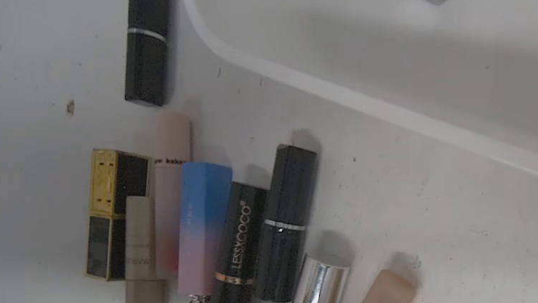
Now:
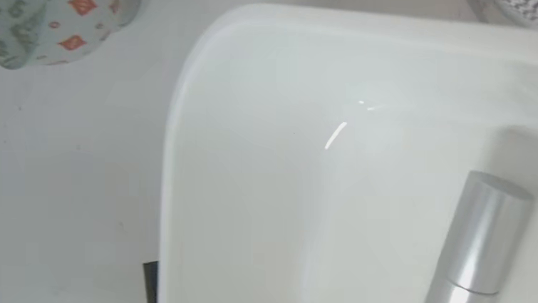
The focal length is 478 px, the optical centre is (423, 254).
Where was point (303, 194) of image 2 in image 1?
out of view
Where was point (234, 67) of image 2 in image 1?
out of view
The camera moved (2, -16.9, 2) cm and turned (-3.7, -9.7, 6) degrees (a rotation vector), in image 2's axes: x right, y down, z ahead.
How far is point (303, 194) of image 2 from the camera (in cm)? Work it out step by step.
Same point in image 1: out of view, so can't triangulate
Estimated depth ~ 20.5 cm
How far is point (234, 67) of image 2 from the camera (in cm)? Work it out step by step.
Same point in image 1: out of view, so can't triangulate
Estimated depth ~ 16.1 cm
